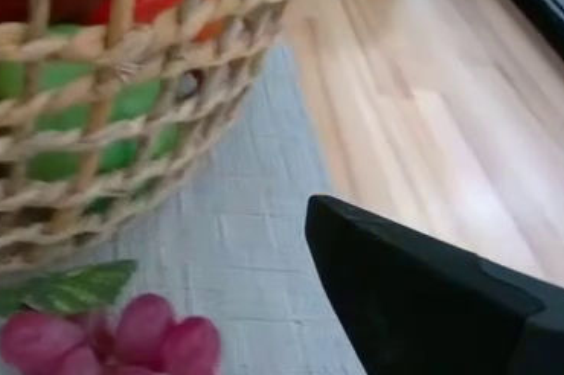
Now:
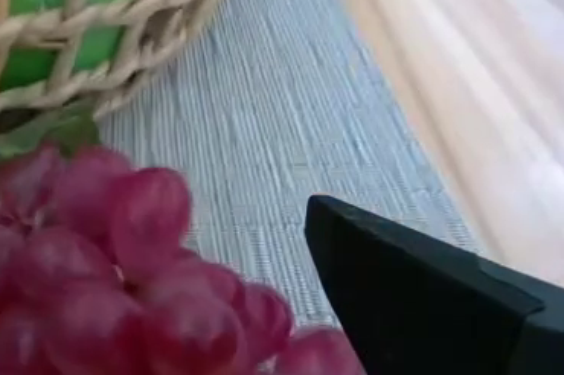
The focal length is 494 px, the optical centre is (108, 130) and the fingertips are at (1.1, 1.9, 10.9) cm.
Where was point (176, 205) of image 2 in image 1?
[213, 347]
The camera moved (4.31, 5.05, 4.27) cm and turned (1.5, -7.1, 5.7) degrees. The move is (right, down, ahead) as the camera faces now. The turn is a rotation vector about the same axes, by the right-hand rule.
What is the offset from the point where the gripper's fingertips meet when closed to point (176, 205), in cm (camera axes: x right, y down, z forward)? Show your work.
Match in image 1: (213, 347)
Lens distortion: small
Without the rotation = (213, 347) rotated by (-1.5, 7.1, -5.7) degrees = (304, 356)
Shift in y = 356 - 205 = 151 px
Pixels from centre = 356 - 130 = 226 px
Depth = (focal length * move down - pixels from centre * move ahead) / shift = (494 * 5.05 - 226 * 4.27) / 151 = (2494.7 - 965.02) / 151 = 1529.68 / 151 = 10.1 cm
Right of the camera = (x - centre x) * depth / focal length = (176 - 108) * 10.1 / 494 = 1.4 cm
Down from the camera = (y - centre y) * depth / focal length = (205 - 130) * 10.1 / 494 = 1.5 cm
From the fingertips = (right, down, depth) - fingertips = (1.4, 1.5, 10.1) - (1.1, 1.9, 10.9) = (0.3, -0.4, -0.8) cm
Between the fingers? yes
